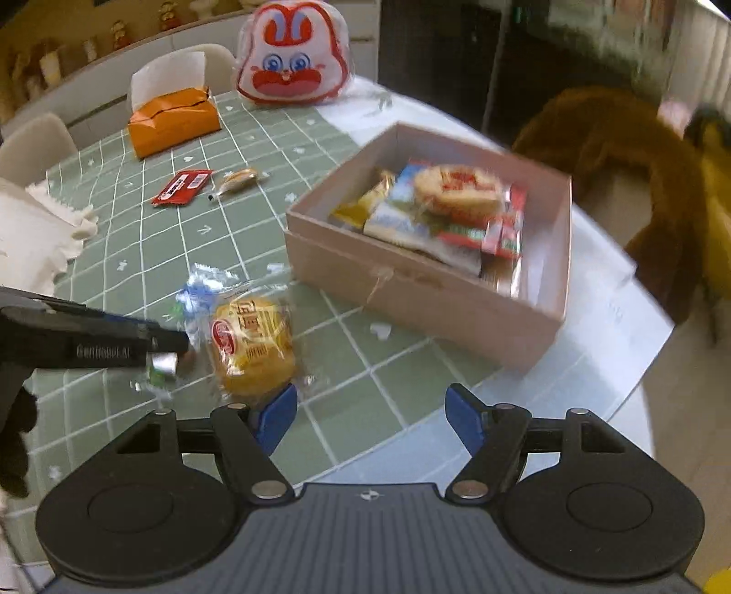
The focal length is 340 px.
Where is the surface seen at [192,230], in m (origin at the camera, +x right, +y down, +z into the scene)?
(-0.185, -0.082, 0.316)

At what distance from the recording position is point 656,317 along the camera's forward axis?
259 mm

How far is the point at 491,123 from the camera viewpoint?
6.898 ft

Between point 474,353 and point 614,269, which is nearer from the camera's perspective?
point 474,353

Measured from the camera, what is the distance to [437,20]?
1757 mm

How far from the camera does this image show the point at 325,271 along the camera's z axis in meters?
0.246

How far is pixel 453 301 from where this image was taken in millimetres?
207

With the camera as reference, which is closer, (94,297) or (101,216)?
(94,297)

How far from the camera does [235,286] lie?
0.269m

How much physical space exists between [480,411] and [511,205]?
9.17 inches

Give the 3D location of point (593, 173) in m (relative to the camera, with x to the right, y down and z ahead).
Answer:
(0.440, -0.267, 0.527)

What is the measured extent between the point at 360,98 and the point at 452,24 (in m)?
2.042

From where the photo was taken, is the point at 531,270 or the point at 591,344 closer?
the point at 591,344

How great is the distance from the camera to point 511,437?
7.4 cm

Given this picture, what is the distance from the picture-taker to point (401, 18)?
1977 millimetres

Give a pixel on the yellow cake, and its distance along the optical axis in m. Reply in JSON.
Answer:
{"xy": [254, 350], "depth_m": 0.199}

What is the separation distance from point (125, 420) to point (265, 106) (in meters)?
0.556

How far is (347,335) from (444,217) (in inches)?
4.60
